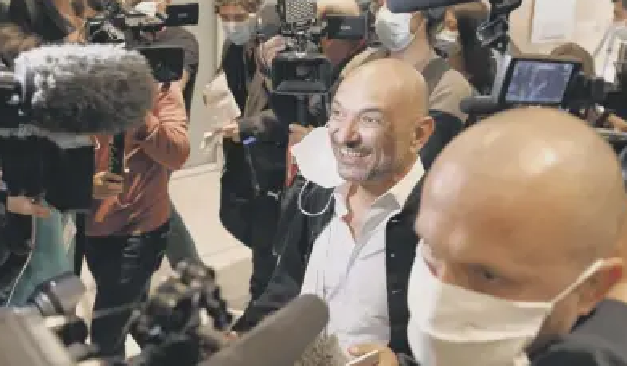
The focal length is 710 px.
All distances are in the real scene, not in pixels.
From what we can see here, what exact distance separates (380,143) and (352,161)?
7cm

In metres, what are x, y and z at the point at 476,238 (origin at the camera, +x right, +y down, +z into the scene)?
(0.16, 0.06, 0.70)

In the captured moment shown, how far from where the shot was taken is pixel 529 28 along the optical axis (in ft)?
18.3

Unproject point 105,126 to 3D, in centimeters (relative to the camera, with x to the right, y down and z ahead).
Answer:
(-26, -7, 90)

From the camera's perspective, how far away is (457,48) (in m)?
2.59

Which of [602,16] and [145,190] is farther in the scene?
[602,16]

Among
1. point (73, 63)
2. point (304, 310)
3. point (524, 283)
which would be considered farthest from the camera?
point (73, 63)

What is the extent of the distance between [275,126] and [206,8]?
253 cm

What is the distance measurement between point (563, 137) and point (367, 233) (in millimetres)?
718

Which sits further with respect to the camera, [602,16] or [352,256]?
[602,16]

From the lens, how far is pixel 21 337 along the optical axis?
18.3 inches

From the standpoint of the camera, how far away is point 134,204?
207 centimetres

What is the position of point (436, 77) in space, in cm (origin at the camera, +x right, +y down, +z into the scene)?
(36, -31, 203)

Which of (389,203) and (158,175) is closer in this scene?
(389,203)

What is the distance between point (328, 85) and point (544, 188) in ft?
4.28

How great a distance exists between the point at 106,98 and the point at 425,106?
751 millimetres

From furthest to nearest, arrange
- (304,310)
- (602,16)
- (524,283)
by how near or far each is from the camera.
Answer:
1. (602,16)
2. (524,283)
3. (304,310)

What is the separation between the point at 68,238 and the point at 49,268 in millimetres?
136

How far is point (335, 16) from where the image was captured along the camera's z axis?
7.09 feet

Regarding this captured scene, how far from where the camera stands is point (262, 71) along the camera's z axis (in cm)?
246

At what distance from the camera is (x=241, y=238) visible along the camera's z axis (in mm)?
2651

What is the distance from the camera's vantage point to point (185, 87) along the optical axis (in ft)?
8.65

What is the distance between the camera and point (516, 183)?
2.22 ft
